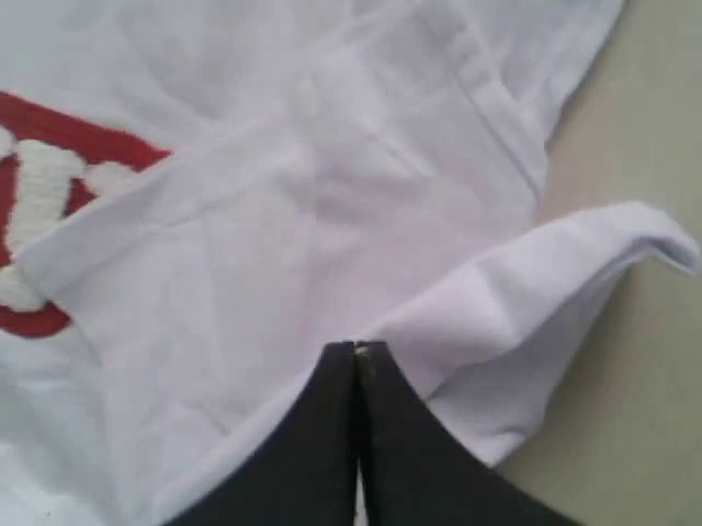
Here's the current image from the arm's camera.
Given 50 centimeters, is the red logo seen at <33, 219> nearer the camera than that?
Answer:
yep
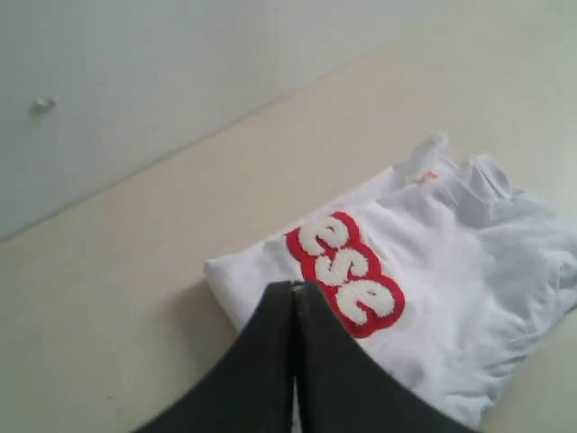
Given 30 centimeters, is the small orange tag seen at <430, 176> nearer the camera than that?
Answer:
nope
